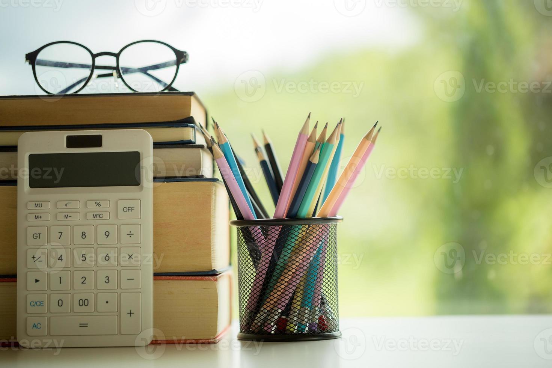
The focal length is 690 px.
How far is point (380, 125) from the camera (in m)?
0.701
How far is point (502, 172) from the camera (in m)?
0.696
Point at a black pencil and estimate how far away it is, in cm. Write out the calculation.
Position in the image: (266, 171)
Opposite edges: (252, 134), (277, 203)
Size in the image = sqrt((277 - 252)^2 + (203 - 134)^2) = 73 px
Actual size ≈ 6.4 cm
Distance = focal length * actual size / size in the image = 690 * 6.4 / 73 = 60.5 cm
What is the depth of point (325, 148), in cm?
54.7
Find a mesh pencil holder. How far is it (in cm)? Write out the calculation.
Position in the image: (287, 279)
Opposite edges: (286, 219), (290, 340)
Size in the image = sqrt((290 - 286)^2 + (340 - 219)^2) = 121 px
Actual size ≈ 9.6 cm
Distance = focal length * actual size / size in the image = 690 * 9.6 / 121 = 54.7 cm
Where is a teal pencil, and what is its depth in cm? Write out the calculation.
Position in the image: (233, 165)
Opposite edges: (215, 123), (256, 219)
Size in the image = sqrt((256 - 215)^2 + (219 - 123)^2) = 104 px
Actual size ≈ 8.5 cm
Distance = focal length * actual size / size in the image = 690 * 8.5 / 104 = 56.4 cm
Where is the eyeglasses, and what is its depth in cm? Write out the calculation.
Position in the image: (127, 67)
Opposite edges: (26, 61), (187, 61)
Size in the image = 187 - 26 = 161 px
Actual size ≈ 15.3 cm
Distance = focal length * actual size / size in the image = 690 * 15.3 / 161 = 65.6 cm
